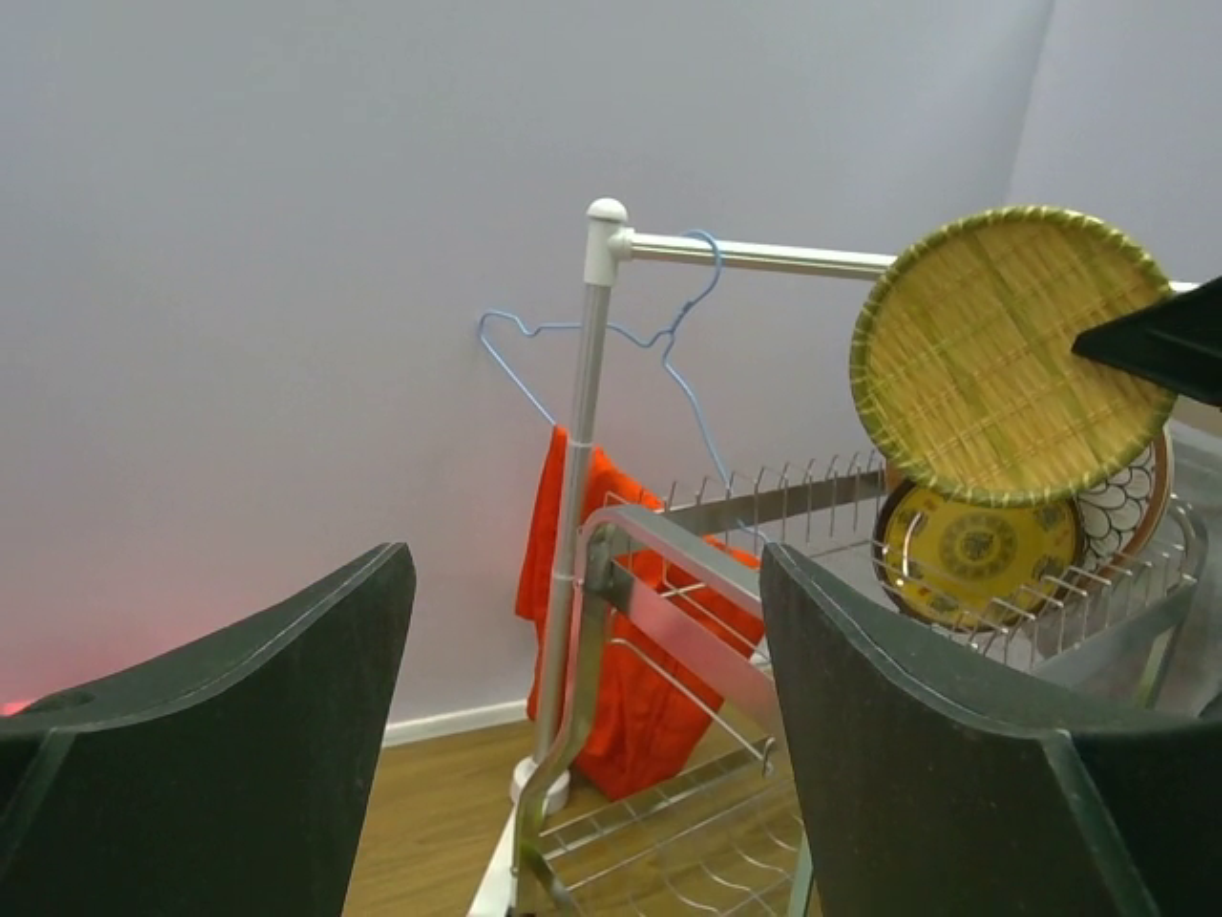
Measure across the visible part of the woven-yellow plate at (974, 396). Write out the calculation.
Real size ~ 17.3 cm
Edges: (1005, 209), (1016, 505)
Size in pixels = sqrt((1016 - 1005)**2 + (505 - 209)**2) = 296 px
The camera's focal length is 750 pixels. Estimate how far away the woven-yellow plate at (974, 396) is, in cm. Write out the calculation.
Distance = focal length * real size / size in pixels = 750 * 17.3 / 296 = 43.8 cm
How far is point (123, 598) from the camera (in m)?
0.690
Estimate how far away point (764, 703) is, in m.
0.363
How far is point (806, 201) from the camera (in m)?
0.850
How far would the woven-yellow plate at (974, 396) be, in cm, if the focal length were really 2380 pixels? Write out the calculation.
Distance = focal length * real size / size in pixels = 2380 * 17.3 / 296 = 139.1 cm
